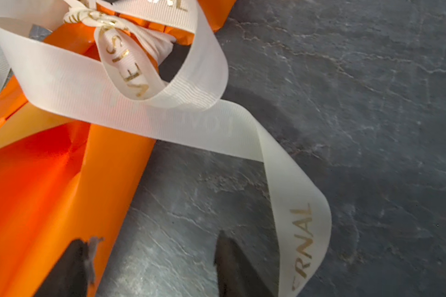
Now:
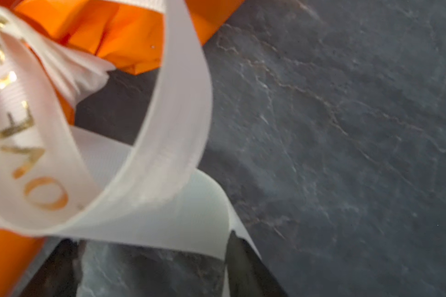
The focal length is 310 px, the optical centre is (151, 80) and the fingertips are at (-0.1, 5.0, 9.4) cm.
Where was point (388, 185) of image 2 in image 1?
[393, 106]
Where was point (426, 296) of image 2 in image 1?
[441, 179]
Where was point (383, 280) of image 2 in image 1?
[404, 174]
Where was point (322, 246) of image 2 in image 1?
[352, 159]
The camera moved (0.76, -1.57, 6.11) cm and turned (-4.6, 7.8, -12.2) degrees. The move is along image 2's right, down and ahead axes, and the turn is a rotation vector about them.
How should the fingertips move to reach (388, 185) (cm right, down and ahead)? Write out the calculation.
Match in image 1: (393, 106)
Lens distortion: small
With the camera's turn undone = (393, 106) rotated by (4.6, -7.8, 12.2) degrees = (323, 122)
Disparity in x = 323 - 388 = -65 px
Pixels from centre = 323 - 151 = 172 px
Depth = (focal length * move right - pixels from centre * move ahead) / disparity = (310 * 0.76 - 172 * 6.11) / (-65) = (235.6 - 1050.92) / (-65) = -815.32 / (-65) = 12.5 cm
Right of the camera: about 9.5 cm
Down from the camera: about 4.0 cm
Offset = (right, down, depth) - fingertips = (9.5, 4.0, 12.5) - (-0.1, 5.0, 9.4) = (9.6, -1.0, 3.1) cm
Would the fingertips close on that exact spot? no
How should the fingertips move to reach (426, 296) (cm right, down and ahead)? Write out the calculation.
Match in image 1: (441, 179)
Lens distortion: small
With the camera's turn undone = (441, 179) rotated by (4.6, -7.8, 12.2) degrees = (344, 191)
Disparity in y = 191 - 296 = -105 px
Pixels from centre = 191 - 80 = 111 px
Depth = (focal length * move down - pixels from centre * move ahead) / disparity = (310 * (-1.57) - 111 * 6.11) / (-105) = (-486.7 - 678.21) / (-105) = -1164.91 / (-105) = 11.1 cm
Right of the camera: about 9.9 cm
Down from the camera: about 7.3 cm
Offset = (right, down, depth) - fingertips = (9.9, 7.3, 11.1) - (-0.1, 5.0, 9.4) = (10.0, 2.3, 1.7) cm
Would the fingertips close on that exact spot? no
